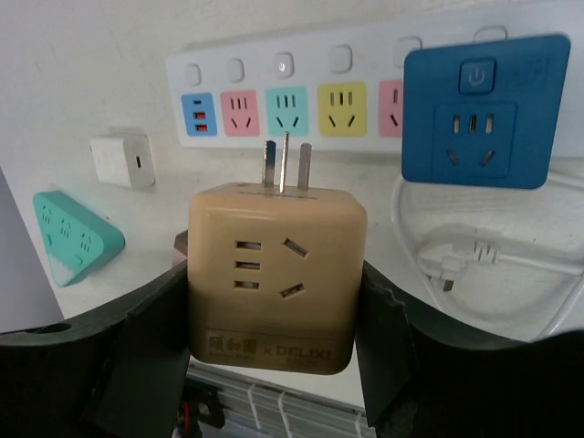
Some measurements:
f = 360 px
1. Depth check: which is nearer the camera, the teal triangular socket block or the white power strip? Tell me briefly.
The white power strip sits closer.
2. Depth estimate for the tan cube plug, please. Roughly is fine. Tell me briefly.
It's about 110 millimetres away.
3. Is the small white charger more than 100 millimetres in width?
No.
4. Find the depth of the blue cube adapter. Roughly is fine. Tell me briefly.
Close to 148 millimetres.
